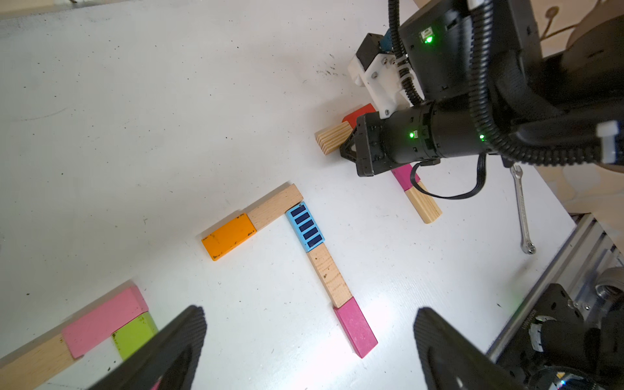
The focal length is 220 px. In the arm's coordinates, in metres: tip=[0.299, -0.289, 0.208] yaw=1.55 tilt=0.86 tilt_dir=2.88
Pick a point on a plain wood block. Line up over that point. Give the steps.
Plain wood block: pixel (329, 275)
Where the gripper would land: (270, 294)
Error right in the image: about 0.072 m
Error up in the image: about 0.019 m
Image right, in the arm's axes = (cos(yaw), sin(yaw)) = (cos(1.55), sin(1.55)) = (0.021, 1.000)
Image up, in the arm's axes = (-sin(yaw), cos(yaw)) = (-1.000, 0.021)
Move = error right * image right + error up * image up = 0.072 * (0.021, 1.000) + 0.019 * (-1.000, 0.021) = (-0.017, 0.072) m
New position = tip + move = (0.299, -0.289) + (-0.017, 0.072) = (0.282, -0.217) m
Length of the move = sqrt((-0.017)^2 + 0.072^2) = 0.074 m
Lined up before the move (within 0.02 m)? 0.074 >= 0.02, so no
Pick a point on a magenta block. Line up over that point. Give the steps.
Magenta block: pixel (355, 332)
Where the gripper would land: (270, 294)
Error right in the image: about 0.103 m
Error up in the image: about -0.042 m
Image right, in the arm's axes = (cos(yaw), sin(yaw)) = (cos(1.55), sin(1.55)) = (0.021, 1.000)
Image up, in the arm's axes = (-sin(yaw), cos(yaw)) = (-1.000, 0.021)
Move = error right * image right + error up * image up = 0.103 * (0.021, 1.000) + (-0.042) * (-1.000, 0.021) = (0.044, 0.102) m
New position = tip + move = (0.299, -0.289) + (0.044, 0.102) = (0.343, -0.187) m
Length of the move = sqrt(0.044^2 + 0.102^2) = 0.111 m
Lined up before the move (within 0.02 m)? 0.111 >= 0.02, so no
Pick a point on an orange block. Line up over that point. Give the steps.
Orange block: pixel (229, 236)
Where the gripper would land: (270, 294)
Error right in the image: about -0.054 m
Error up in the image: about 0.062 m
Image right, in the arm's axes = (cos(yaw), sin(yaw)) = (cos(1.55), sin(1.55)) = (0.021, 1.000)
Image up, in the arm's axes = (-sin(yaw), cos(yaw)) = (-1.000, 0.021)
Move = error right * image right + error up * image up = -0.054 * (0.021, 1.000) + 0.062 * (-1.000, 0.021) = (-0.063, -0.053) m
New position = tip + move = (0.299, -0.289) + (-0.063, -0.053) = (0.236, -0.342) m
Length of the move = sqrt((-0.063)^2 + (-0.053)^2) = 0.082 m
Lined up before the move (within 0.02 m)? 0.082 >= 0.02, so no
